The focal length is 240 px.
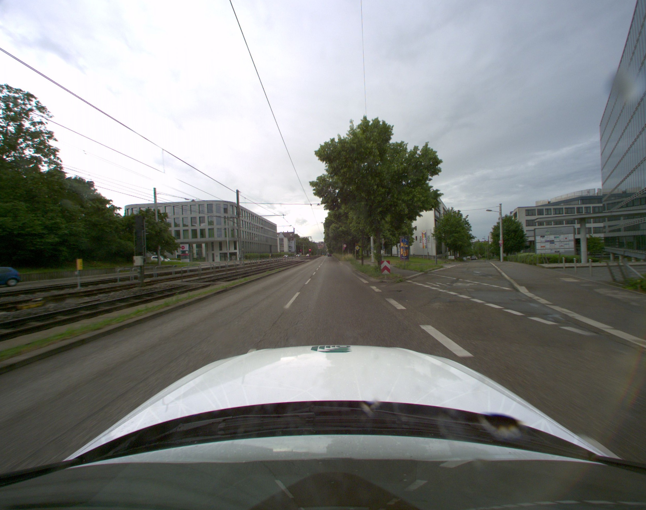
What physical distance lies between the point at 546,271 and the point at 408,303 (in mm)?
14406

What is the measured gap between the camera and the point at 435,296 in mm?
8129

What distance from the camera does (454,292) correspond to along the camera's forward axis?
29.6ft

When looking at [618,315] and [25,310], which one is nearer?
[618,315]

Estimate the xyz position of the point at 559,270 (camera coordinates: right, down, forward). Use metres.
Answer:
(15.52, 1.10, 16.17)

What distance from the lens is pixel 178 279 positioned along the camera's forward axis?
56.3 ft

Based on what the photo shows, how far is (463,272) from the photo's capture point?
19235 mm

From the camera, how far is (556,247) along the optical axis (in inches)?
997

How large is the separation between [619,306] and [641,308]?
36cm

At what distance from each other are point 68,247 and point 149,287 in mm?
21264

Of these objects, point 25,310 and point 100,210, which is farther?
point 100,210

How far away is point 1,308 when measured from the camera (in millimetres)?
8022

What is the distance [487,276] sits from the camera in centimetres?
1576

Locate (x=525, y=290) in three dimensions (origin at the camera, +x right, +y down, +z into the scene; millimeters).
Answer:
(7877, 1453, 9623)

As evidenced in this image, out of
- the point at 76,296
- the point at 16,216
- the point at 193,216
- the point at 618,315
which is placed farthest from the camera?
the point at 193,216

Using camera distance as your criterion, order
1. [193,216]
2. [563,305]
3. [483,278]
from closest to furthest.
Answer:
[563,305], [483,278], [193,216]

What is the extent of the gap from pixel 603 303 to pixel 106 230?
129 ft

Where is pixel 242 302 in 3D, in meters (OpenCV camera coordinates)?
(-2.75, 1.56, 7.81)

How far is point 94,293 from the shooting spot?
11.2 metres

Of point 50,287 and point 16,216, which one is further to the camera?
point 16,216

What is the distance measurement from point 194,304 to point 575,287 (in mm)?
13724

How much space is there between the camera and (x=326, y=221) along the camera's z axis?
171 feet

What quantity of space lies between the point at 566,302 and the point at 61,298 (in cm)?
1811
